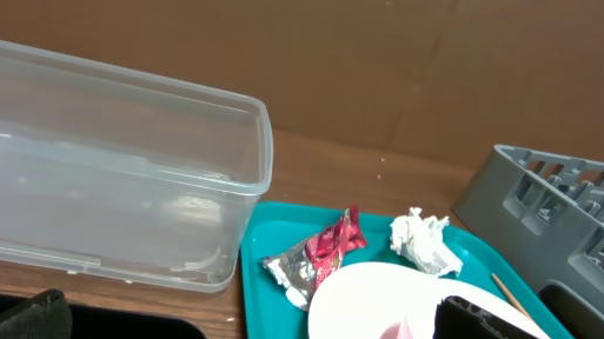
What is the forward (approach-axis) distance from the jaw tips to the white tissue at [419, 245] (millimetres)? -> 231 mm along the approach axis.
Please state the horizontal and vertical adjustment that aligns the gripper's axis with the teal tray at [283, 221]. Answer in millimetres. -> In gripper coordinates, pointing the fingers straight at the teal tray at [283, 221] calls for a shift of 31 mm to the right and 151 mm down.
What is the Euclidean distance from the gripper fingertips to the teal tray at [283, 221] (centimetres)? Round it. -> Distance is 32 cm.
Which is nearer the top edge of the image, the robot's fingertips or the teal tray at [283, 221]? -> The teal tray at [283, 221] is closer to the top edge than the robot's fingertips.
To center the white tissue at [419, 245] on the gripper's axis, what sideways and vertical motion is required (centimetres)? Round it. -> Move 16 cm to the right and 15 cm down.
